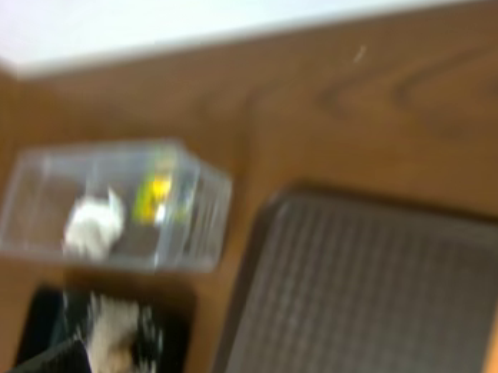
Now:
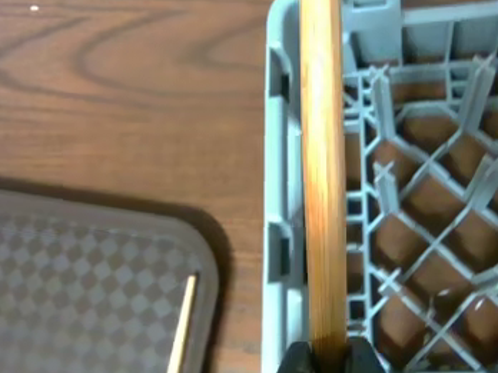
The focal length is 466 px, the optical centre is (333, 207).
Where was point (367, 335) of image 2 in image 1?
out of view
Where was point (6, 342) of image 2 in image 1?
[352, 313]
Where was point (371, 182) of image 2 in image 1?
out of view
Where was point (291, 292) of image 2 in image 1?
out of view
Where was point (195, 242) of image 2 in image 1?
out of view
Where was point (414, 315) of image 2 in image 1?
out of view
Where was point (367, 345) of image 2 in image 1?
on the gripper
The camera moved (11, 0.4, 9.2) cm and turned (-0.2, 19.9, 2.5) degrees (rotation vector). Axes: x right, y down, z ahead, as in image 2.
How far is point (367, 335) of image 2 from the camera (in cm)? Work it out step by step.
Match in image 1: out of view, so can't triangulate
Depth ≈ 28.8 cm
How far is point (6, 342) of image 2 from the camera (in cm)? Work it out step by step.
Match in image 1: (352, 313)
Lens distortion: small
Without the rotation = (352, 313) rotated by (0.2, -19.9, -2.5) degrees = (191, 319)
Parallax in x = 191 - 6 = 185 px
Pixels from centre = 191 - 333 = -142 px
Depth = (focal length · move right - pixels from centre · move ahead) / parallax = (466 · 11 - (-142) · 9.2) / 185 = (5126 - (-1306.4)) / 185 = 6432.4 / 185 = 34.8 cm
